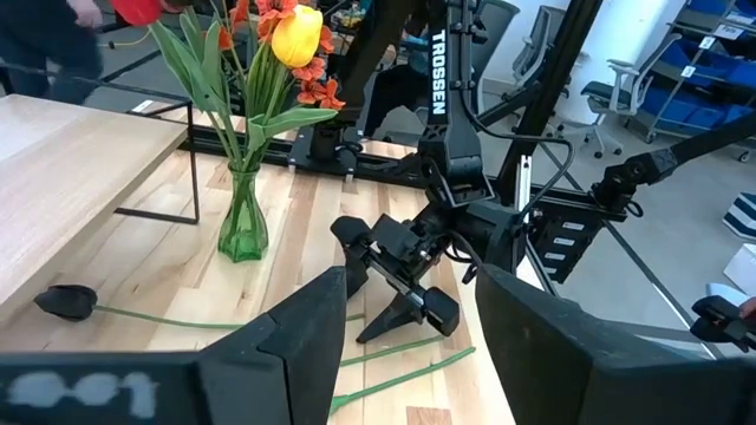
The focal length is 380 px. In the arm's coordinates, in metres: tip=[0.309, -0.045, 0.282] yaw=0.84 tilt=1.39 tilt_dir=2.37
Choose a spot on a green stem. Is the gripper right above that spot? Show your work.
Green stem: at (343, 400)
Where the gripper would land: below the picture
Gap right in the picture: about 0.011 m
Gap up in the picture: about 0.143 m
Picture right, in the arm's axes = (cos(yaw), sin(yaw)) = (cos(0.84), sin(0.84)) = (0.667, 0.745)
Picture up, in the arm's axes = (-sin(yaw), cos(yaw)) = (-0.745, 0.667)
Move = gap right * picture right + gap up * picture up = 0.011 * (0.667, 0.745) + 0.143 * (-0.745, 0.667) = (-0.099, 0.104) m
Goal = tip + move = (0.309, -0.045) + (-0.099, 0.104) = (0.210, 0.059) m
Length of the move = sqrt((-0.099)^2 + 0.104^2) = 0.144 m
Lined up (within 0.02 m)? 0.144 >= 0.02, so no
